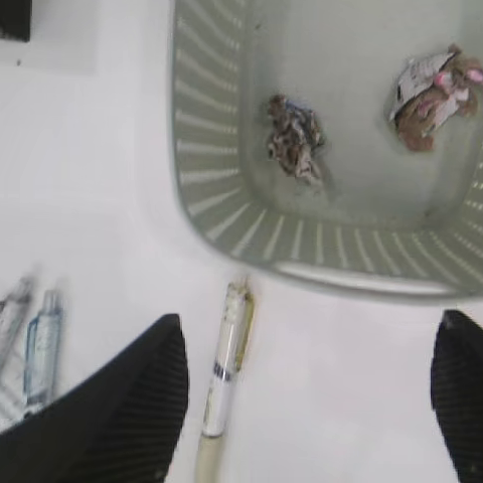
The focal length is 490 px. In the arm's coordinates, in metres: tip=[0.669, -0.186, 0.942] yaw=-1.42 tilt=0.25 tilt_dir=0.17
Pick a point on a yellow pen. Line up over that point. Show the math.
Yellow pen: pixel (221, 378)
Where the gripper would land: (305, 250)
Offset right in the picture ≈ -0.045 m
Offset up in the picture ≈ -0.080 m
Picture right, in the arm's axes = (cos(yaw), sin(yaw)) = (cos(-1.42), sin(-1.42)) = (0.150, -0.989)
Picture up, in the arm's axes = (-sin(yaw), cos(yaw)) = (0.989, 0.150)
Move = offset right * picture right + offset up * picture up = -0.045 * (0.150, -0.989) + (-0.080) * (0.989, 0.150) = (-0.086, 0.033) m
New position = tip + move = (0.669, -0.186) + (-0.086, 0.033) = (0.583, -0.153) m
Distance to move = sqrt((-0.086)^2 + 0.033^2) = 0.092 m
Lined up already (within 0.02 m)? 0.092 >= 0.02, so no
